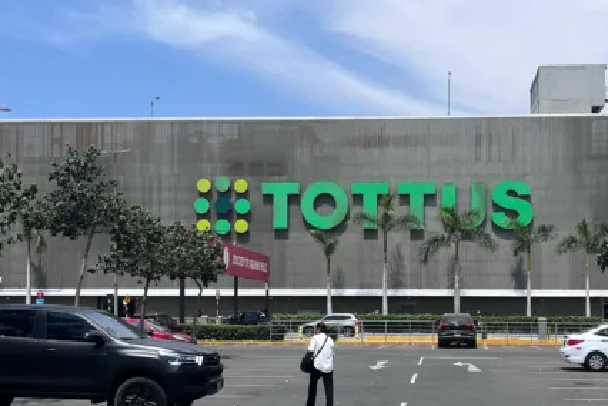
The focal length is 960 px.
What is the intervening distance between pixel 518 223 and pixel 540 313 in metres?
7.28

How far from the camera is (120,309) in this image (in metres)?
70.7

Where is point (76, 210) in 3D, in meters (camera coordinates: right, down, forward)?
(-9.63, 0.34, 41.91)

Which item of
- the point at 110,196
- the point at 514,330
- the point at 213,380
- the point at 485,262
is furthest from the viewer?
the point at 485,262

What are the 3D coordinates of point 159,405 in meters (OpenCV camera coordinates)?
(-2.30, 3.22, 15.58)

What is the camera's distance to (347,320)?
5447 centimetres

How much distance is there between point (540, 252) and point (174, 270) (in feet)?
102

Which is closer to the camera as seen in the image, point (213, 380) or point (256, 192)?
point (213, 380)

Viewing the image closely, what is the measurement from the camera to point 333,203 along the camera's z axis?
70.5 metres

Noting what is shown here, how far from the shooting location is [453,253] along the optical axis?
69.0 meters

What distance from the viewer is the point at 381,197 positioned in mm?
69280

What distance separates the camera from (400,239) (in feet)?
228

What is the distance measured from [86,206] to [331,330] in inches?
652

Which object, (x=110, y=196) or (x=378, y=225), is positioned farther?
(x=378, y=225)

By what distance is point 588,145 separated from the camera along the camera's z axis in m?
67.8

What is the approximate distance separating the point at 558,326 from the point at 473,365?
26.8 m

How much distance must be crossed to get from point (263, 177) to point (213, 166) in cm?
383

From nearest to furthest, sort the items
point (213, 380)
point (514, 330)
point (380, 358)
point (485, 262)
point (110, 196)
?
1. point (213, 380)
2. point (380, 358)
3. point (110, 196)
4. point (514, 330)
5. point (485, 262)

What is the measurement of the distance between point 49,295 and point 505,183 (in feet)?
112

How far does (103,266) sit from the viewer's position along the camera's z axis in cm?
4667

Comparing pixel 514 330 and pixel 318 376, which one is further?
pixel 514 330

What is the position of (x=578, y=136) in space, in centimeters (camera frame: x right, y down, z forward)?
(1978, -480, 6801)

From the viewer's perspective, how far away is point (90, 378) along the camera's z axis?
15.7 m
